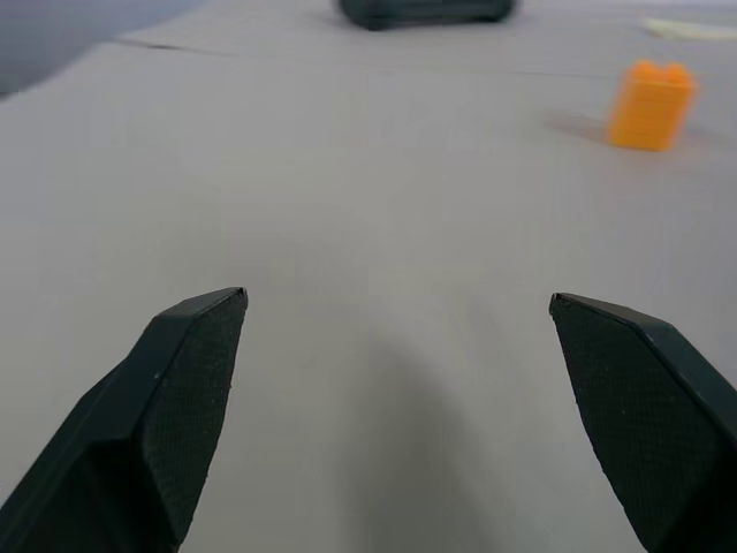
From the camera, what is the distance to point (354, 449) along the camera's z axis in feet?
0.373

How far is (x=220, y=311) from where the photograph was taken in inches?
3.42

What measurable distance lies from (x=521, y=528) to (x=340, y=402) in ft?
0.172

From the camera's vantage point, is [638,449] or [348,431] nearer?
[638,449]

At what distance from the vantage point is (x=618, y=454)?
0.243 feet

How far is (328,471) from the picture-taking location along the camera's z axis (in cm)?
11.0

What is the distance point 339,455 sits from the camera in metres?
0.113

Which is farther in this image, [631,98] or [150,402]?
[631,98]

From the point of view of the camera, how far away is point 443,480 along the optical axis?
10.9 centimetres

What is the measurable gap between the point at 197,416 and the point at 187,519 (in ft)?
0.049

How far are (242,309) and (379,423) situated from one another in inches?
1.88

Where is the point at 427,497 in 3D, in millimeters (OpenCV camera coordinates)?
(14, 52, 107)

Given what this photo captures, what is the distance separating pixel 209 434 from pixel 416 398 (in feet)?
0.207

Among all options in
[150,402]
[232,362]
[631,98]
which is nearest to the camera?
[150,402]

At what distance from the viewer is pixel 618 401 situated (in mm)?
76

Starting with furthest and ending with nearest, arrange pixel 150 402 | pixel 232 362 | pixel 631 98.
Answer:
pixel 631 98
pixel 232 362
pixel 150 402

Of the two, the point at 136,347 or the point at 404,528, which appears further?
the point at 404,528

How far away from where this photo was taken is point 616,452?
0.075 meters

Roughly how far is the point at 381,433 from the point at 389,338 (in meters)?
0.032

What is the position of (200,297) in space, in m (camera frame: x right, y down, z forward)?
(-0.033, 0.004, 0.090)

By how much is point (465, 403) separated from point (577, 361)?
4.0 cm

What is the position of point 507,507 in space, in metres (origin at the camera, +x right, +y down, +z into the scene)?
(0.031, 0.052, 0.102)

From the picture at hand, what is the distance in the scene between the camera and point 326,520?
0.330 ft
